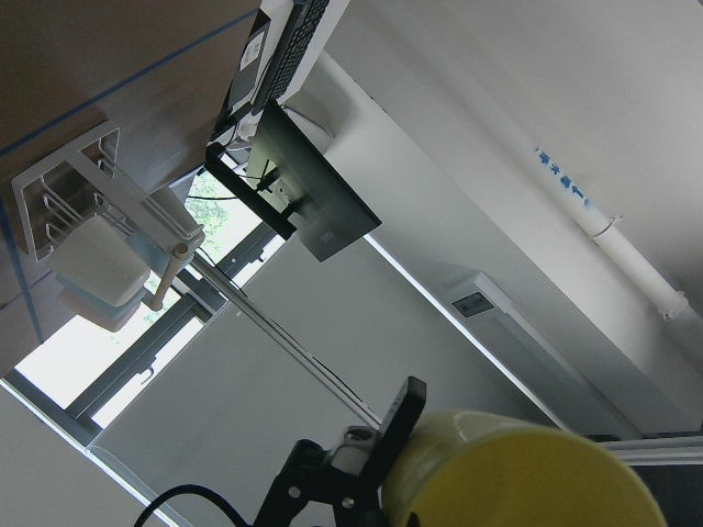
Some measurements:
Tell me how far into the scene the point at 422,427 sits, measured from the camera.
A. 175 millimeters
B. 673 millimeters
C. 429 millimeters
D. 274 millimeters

D

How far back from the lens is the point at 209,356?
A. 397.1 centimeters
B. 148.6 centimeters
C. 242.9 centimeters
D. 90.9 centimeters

C

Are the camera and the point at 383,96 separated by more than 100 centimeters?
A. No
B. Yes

B

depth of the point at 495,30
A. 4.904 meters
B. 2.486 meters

B

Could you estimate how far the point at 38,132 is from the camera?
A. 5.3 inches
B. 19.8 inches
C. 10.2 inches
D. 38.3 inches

B

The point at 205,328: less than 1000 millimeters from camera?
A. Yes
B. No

B

